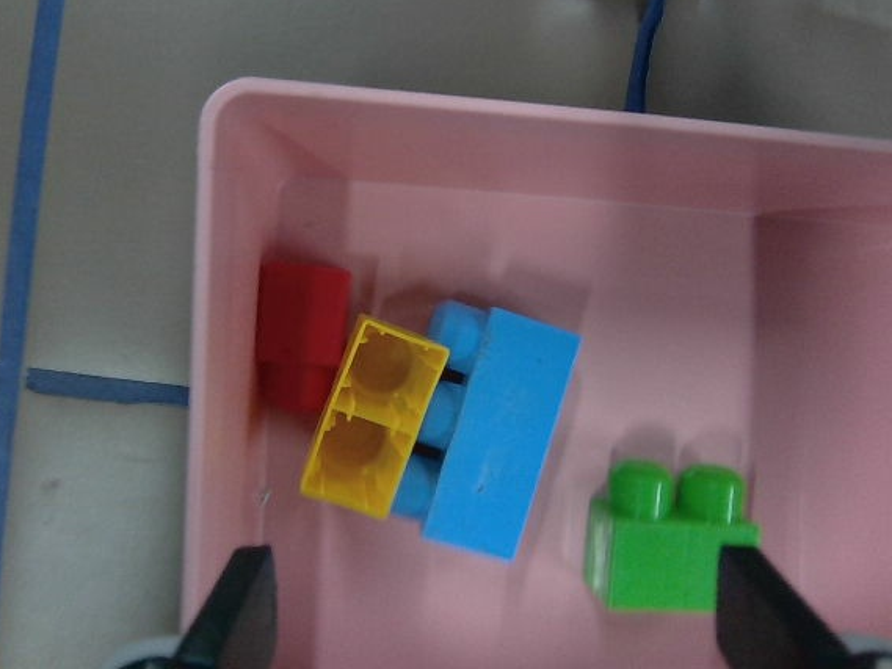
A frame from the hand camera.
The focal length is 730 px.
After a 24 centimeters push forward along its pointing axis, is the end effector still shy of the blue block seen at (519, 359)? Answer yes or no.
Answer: no
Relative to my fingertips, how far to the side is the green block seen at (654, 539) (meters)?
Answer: 0.079 right
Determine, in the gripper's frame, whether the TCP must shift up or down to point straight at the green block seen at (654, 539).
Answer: down
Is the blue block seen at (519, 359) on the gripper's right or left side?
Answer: right
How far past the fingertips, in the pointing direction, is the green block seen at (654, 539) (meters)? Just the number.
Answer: 0.149
